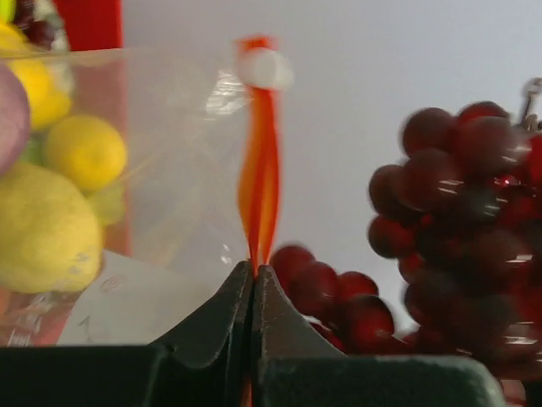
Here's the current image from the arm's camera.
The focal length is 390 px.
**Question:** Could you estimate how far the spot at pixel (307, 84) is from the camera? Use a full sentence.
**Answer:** In camera coordinates, the spot at pixel (307, 84) has a depth of 56.6 centimeters.

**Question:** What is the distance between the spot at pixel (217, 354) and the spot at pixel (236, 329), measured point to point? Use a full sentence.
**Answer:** A string stretched from the spot at pixel (217, 354) to the spot at pixel (236, 329) would measure 1.9 centimeters.

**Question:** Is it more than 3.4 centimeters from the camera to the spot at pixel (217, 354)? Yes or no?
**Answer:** Yes.

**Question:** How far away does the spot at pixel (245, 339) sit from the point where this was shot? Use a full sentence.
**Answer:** As far as I can tell, the spot at pixel (245, 339) is 8.5 centimeters from the camera.

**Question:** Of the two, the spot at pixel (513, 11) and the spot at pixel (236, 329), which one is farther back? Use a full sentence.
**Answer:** In terms of distance to the camera, between the spot at pixel (513, 11) and the spot at pixel (236, 329) the larger belongs to the spot at pixel (513, 11).

